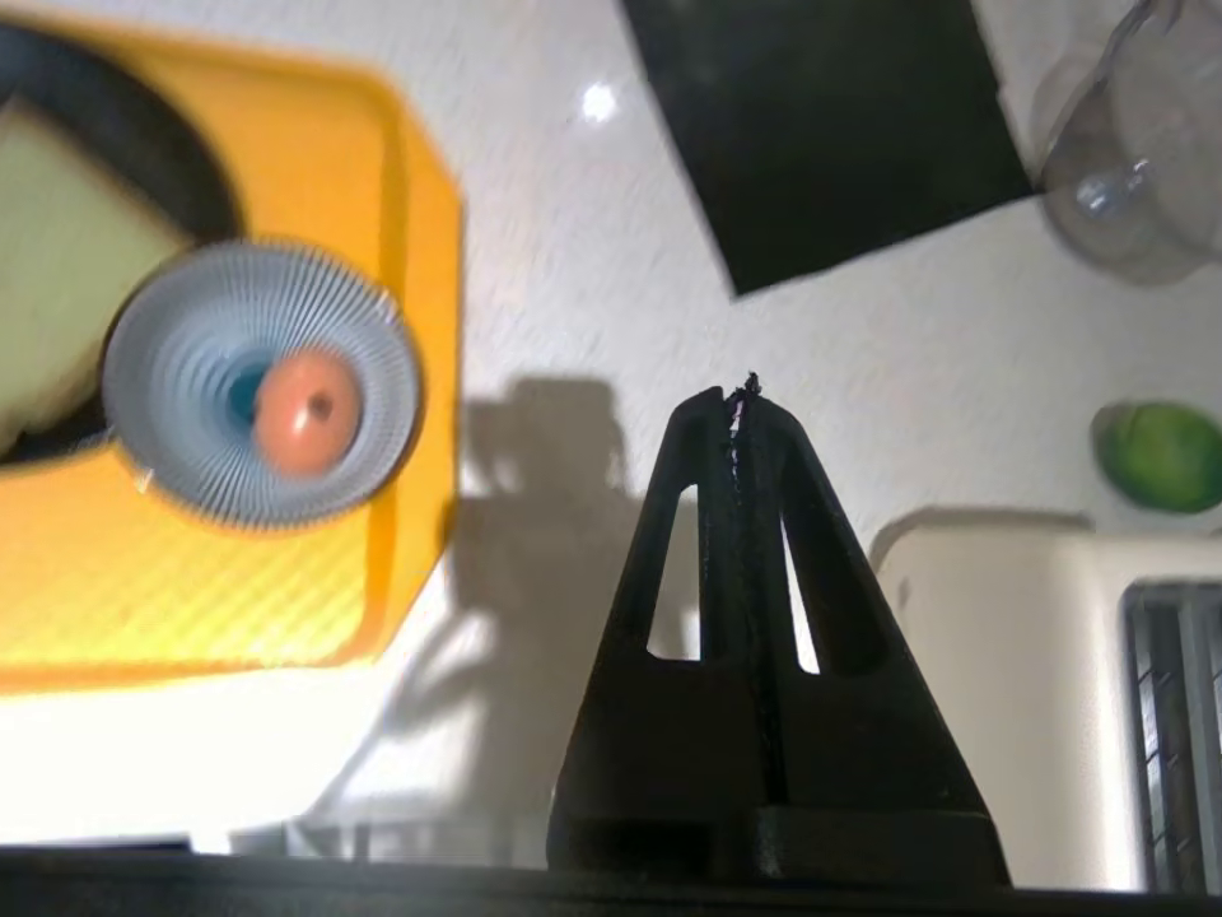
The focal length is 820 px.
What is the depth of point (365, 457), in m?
0.337
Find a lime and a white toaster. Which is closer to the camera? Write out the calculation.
Lime: at (1164, 454), depth ≈ 47.8 cm
White toaster: at (1106, 689), depth ≈ 31.4 cm
Comparison: 31.4 < 47.8
Closer to the camera: white toaster
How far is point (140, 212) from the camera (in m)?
0.342
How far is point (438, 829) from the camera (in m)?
0.354
